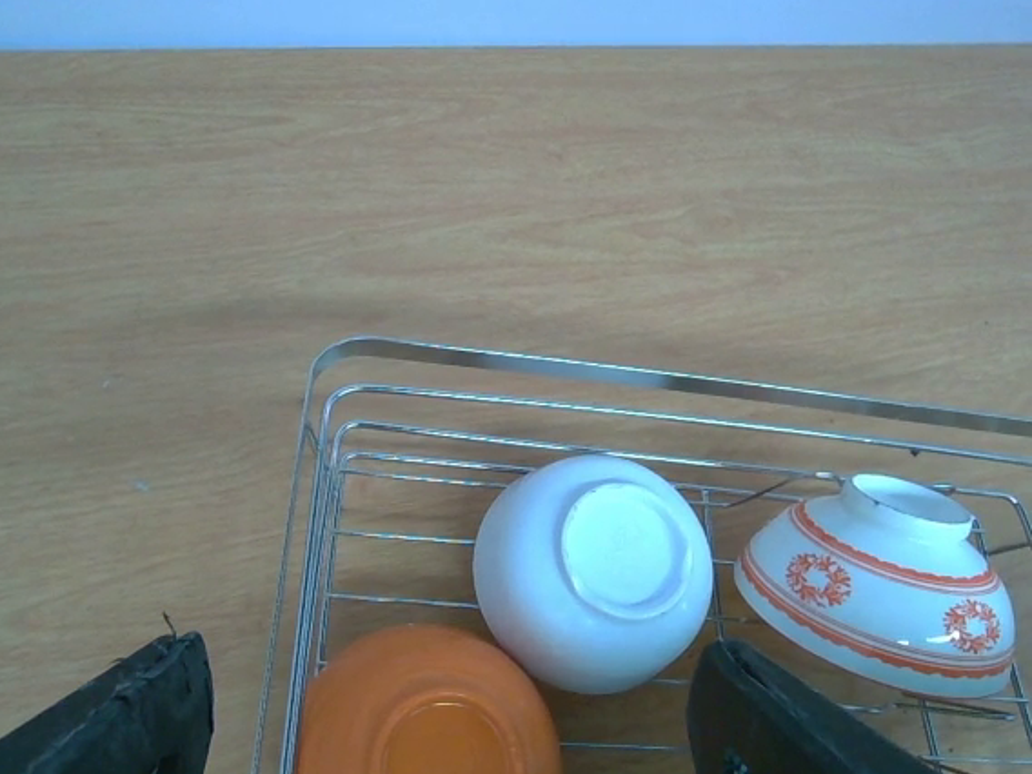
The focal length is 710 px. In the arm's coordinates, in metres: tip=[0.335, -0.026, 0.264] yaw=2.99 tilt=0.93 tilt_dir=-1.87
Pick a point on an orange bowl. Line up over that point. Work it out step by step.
Orange bowl: at (427, 747)
Where the gripper would land: (352, 739)
Offset right in the picture: about 0.028 m
Offset up in the picture: about -0.002 m
Picture right, in the arm's axes = (cos(yaw), sin(yaw)) = (cos(2.99), sin(2.99)) = (-0.989, 0.151)
Picture up, in the arm's axes = (-sin(yaw), cos(yaw)) = (-0.151, -0.989)
Move = offset right * picture right + offset up * picture up = 0.028 * (-0.989, 0.151) + (-0.002) * (-0.151, -0.989) = (-0.027, 0.006) m
New position = tip + move = (0.335, -0.026) + (-0.027, 0.006) = (0.308, -0.020) m
Length of the move = sqrt((-0.027)^2 + 0.006^2) = 0.028 m
Lined up before the move (within 0.02 m)? 0.028 >= 0.02, so no
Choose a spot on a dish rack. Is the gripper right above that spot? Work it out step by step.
Dish rack: at (420, 429)
Where the gripper would land: (352, 739)
Offset right in the picture: about 0.031 m
Offset up in the picture: about 0.161 m
Picture right, in the arm's axes = (cos(yaw), sin(yaw)) = (cos(2.99), sin(2.99)) = (-0.989, 0.151)
Picture up, in the arm's axes = (-sin(yaw), cos(yaw)) = (-0.151, -0.989)
Move = offset right * picture right + offset up * picture up = 0.031 * (-0.989, 0.151) + 0.161 * (-0.151, -0.989) = (-0.055, -0.155) m
New position = tip + move = (0.335, -0.026) + (-0.055, -0.155) = (0.280, -0.181) m
Length of the move = sqrt((-0.055)^2 + (-0.155)^2) = 0.164 m
Lined up (within 0.02 m)? 0.164 >= 0.02, so no
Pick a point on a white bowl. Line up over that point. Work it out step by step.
White bowl: at (593, 562)
Where the gripper would land: (352, 739)
Offset right in the picture: about 0.095 m
Offset up in the picture: about 0.070 m
Picture right, in the arm's axes = (cos(yaw), sin(yaw)) = (cos(2.99), sin(2.99)) = (-0.989, 0.151)
Picture up, in the arm's axes = (-sin(yaw), cos(yaw)) = (-0.151, -0.989)
Move = offset right * picture right + offset up * picture up = 0.095 * (-0.989, 0.151) + 0.070 * (-0.151, -0.989) = (-0.105, -0.055) m
New position = tip + move = (0.335, -0.026) + (-0.105, -0.055) = (0.230, -0.081) m
Length of the move = sqrt((-0.105)^2 + (-0.055)^2) = 0.119 m
Lined up before the move (within 0.02 m)? 0.119 >= 0.02, so no
